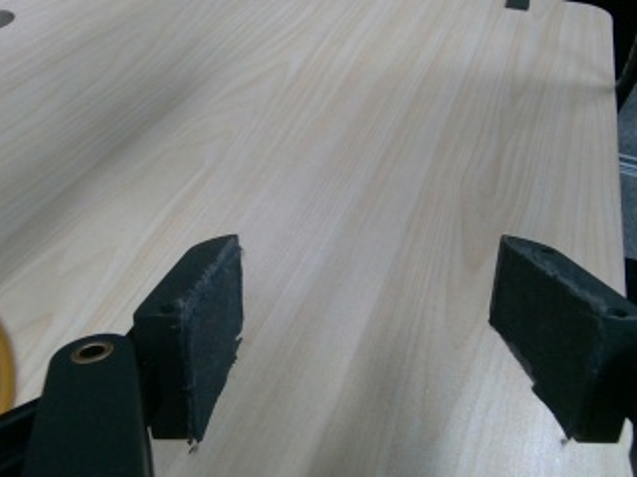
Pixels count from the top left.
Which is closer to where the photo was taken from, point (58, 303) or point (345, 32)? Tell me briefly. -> Looks like point (58, 303).
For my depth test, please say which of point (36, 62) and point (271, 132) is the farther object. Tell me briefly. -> Farther: point (36, 62)
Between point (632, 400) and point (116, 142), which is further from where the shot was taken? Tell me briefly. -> Looks like point (116, 142).
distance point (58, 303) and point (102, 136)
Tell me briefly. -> I get 124mm.
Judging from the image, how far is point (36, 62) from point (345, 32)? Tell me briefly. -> Approximately 245mm.
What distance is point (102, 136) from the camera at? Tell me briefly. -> Around 276mm.
